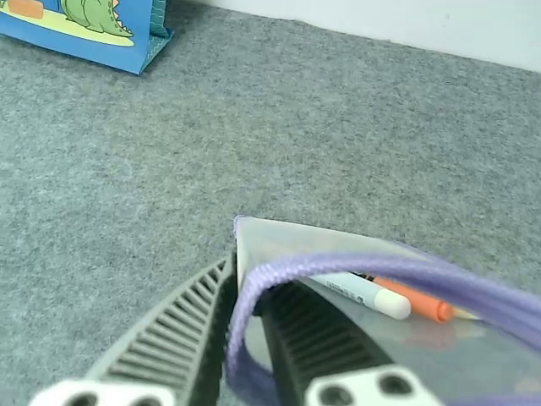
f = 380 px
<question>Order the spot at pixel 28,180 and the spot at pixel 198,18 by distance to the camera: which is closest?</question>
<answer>The spot at pixel 28,180</answer>
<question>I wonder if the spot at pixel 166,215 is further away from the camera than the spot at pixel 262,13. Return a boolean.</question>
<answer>False</answer>
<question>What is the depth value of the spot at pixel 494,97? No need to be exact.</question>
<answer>0.40m</answer>
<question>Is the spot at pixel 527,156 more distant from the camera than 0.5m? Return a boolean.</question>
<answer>False</answer>
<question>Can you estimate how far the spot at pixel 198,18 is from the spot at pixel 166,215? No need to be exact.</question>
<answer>0.26m</answer>
